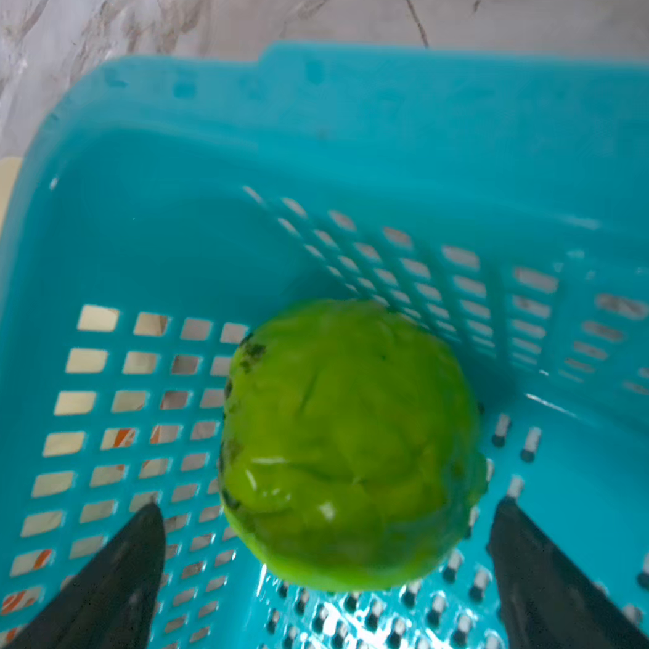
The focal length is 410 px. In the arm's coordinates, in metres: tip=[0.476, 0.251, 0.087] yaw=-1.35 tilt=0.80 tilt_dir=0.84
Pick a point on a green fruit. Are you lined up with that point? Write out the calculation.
Green fruit: at (351, 465)
Spot straight below the gripper: (324, 523)
Offset right in the picture ≈ 0.010 m
Offset up in the picture ≈ 0.014 m
Picture right, in the arm's axes = (cos(yaw), sin(yaw)) = (cos(-1.35), sin(-1.35)) = (0.219, -0.976)
Picture up, in the arm's axes = (-sin(yaw), cos(yaw)) = (0.976, 0.219)
Move = offset right × picture right + offset up × picture up = 0.010 × (0.219, -0.976) + 0.014 × (0.976, 0.219) = (0.016, -0.007) m
Goal = tip + move = (0.476, 0.251) + (0.016, -0.007) = (0.492, 0.244) m
Length of the move = √(0.016² + (-0.007)²) = 0.017 m
Lined up (within 0.02 m)? 0.017 < 0.02, so yes
